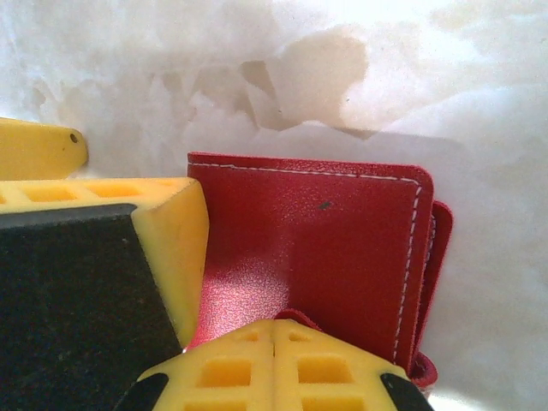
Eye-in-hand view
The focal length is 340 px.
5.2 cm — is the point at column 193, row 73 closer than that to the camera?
No.
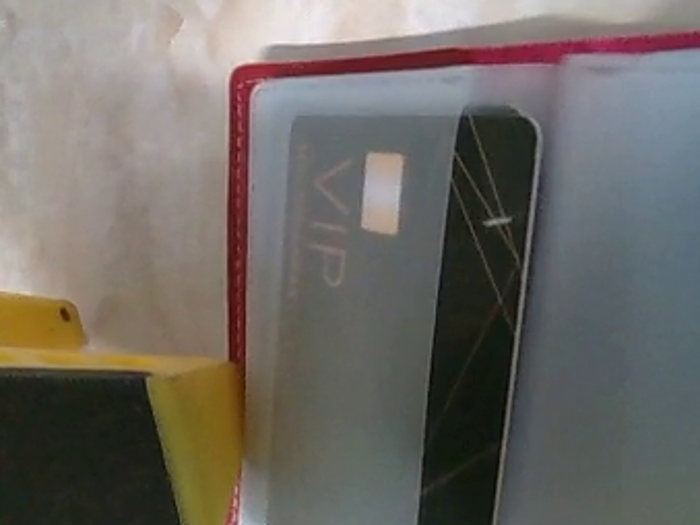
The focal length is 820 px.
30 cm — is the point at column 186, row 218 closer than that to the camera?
Yes.
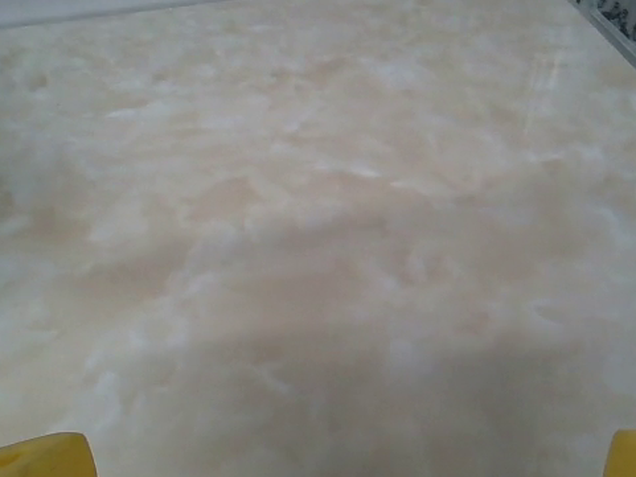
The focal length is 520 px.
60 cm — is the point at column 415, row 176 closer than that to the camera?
Yes.
